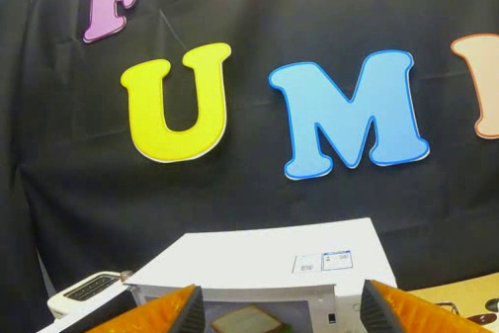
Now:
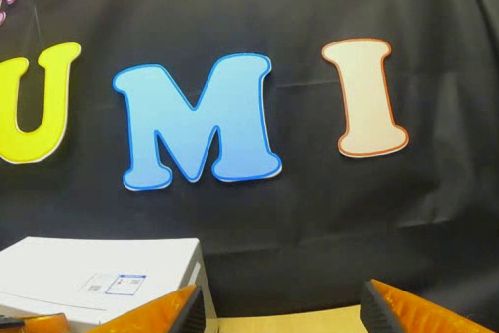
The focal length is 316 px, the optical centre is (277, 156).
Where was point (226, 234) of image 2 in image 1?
[385, 215]
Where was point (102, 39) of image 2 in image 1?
[248, 39]
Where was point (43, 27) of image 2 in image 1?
[179, 29]
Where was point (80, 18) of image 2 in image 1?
[220, 19]
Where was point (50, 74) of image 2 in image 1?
[200, 74]
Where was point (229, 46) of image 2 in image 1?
[373, 44]
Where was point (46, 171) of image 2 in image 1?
[197, 168]
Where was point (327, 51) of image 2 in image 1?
[456, 46]
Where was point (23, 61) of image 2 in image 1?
[163, 63]
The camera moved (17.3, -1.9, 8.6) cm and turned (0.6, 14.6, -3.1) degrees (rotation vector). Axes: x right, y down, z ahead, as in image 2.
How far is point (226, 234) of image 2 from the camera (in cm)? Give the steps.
In image 1: (385, 215)
Lens distortion: too large to triangulate
Estimated depth: about 64.4 cm
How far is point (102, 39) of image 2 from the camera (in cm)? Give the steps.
In image 1: (248, 39)
Lens distortion: too large to triangulate
Estimated depth: about 60.5 cm
